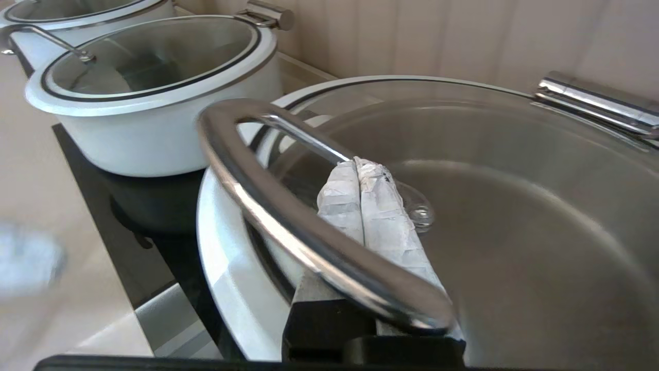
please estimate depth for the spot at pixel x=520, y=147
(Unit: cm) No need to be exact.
The spot at pixel x=520, y=147 sits about 30cm away.
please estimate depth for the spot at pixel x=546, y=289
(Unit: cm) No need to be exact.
The spot at pixel x=546, y=289 sits about 24cm away.
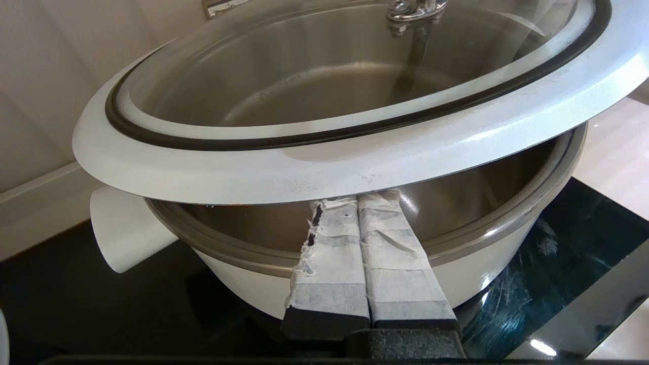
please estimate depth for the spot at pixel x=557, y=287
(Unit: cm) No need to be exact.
The spot at pixel x=557, y=287 sits about 25cm away.
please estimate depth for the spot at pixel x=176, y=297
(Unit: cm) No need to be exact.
The spot at pixel x=176, y=297 sits about 28cm away.
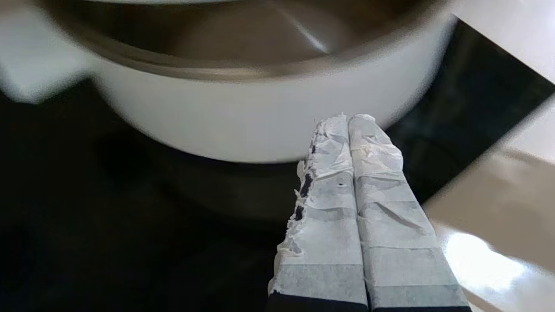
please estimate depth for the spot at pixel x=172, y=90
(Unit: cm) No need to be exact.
The spot at pixel x=172, y=90 sits about 24cm away.
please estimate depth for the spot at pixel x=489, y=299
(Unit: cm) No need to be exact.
The spot at pixel x=489, y=299 sits about 26cm away.
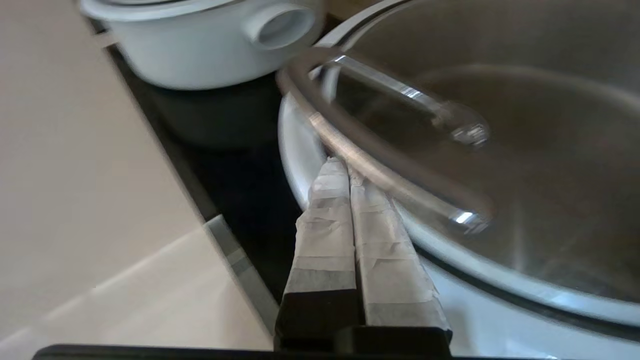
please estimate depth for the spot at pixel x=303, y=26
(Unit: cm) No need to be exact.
The spot at pixel x=303, y=26 sits about 40cm away.
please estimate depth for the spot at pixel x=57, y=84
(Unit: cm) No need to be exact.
The spot at pixel x=57, y=84 sits about 51cm away.
